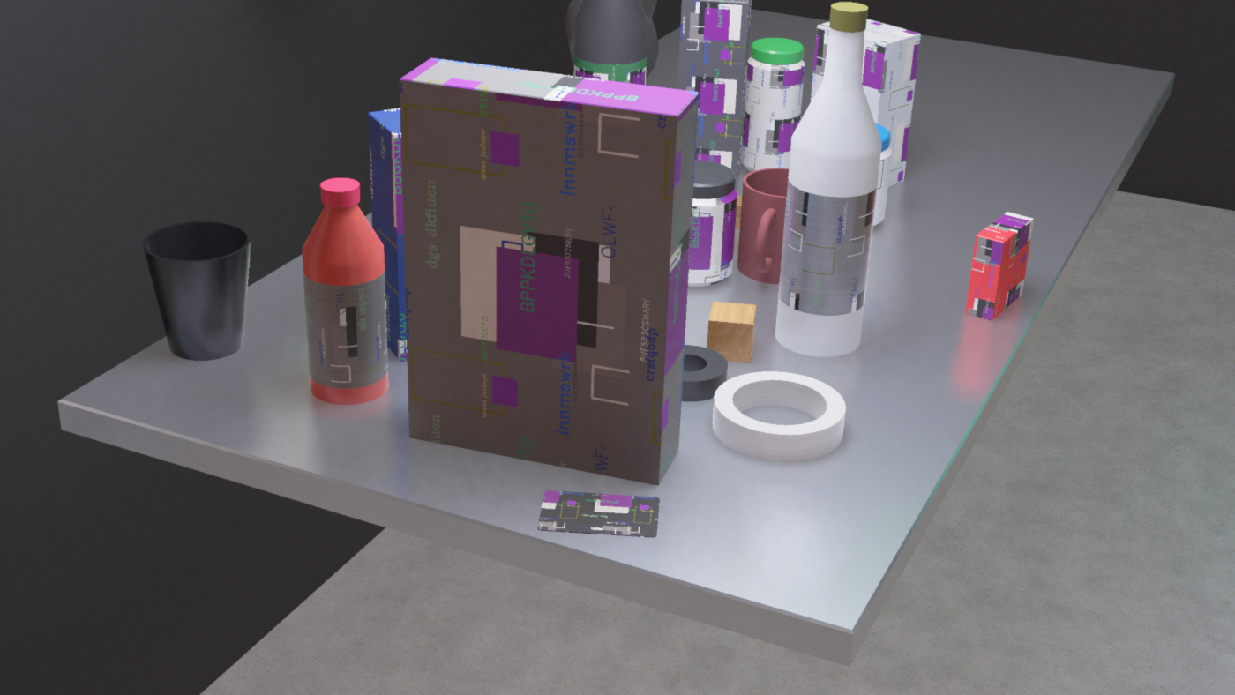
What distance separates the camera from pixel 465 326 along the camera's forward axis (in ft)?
4.06

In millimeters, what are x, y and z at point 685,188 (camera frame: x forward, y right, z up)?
(1171, 48, 113)

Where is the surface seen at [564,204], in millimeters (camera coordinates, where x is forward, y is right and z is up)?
(1168, -38, 101)

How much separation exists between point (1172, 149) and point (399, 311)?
2875 millimetres

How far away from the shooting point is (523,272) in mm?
1202

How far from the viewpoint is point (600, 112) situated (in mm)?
1130

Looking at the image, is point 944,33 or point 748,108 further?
point 944,33

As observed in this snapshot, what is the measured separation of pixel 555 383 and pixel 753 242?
1.326ft

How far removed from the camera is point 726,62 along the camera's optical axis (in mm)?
1724

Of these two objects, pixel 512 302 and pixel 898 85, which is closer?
pixel 512 302

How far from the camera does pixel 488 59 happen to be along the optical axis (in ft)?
8.18

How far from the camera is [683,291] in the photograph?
121.7 cm

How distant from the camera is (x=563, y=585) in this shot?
2.40 metres

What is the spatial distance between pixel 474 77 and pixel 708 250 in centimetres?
43.2

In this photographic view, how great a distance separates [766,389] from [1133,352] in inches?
78.10

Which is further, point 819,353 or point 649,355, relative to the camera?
point 819,353

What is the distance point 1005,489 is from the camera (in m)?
2.68

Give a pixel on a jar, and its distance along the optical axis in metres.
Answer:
(772, 102), 1.802 metres
